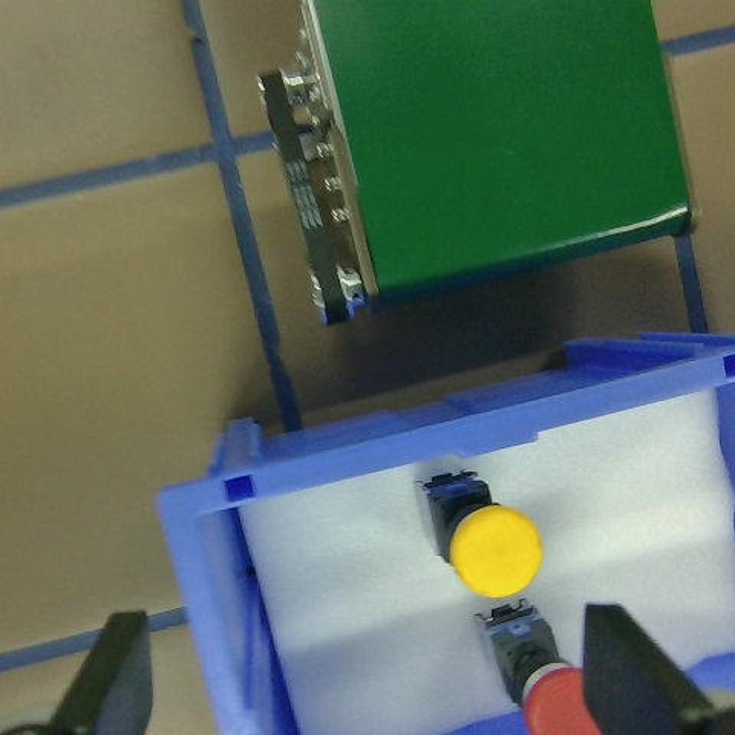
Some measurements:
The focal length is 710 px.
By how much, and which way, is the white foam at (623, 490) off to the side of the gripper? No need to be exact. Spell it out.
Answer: six inches right
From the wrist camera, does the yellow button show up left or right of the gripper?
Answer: right
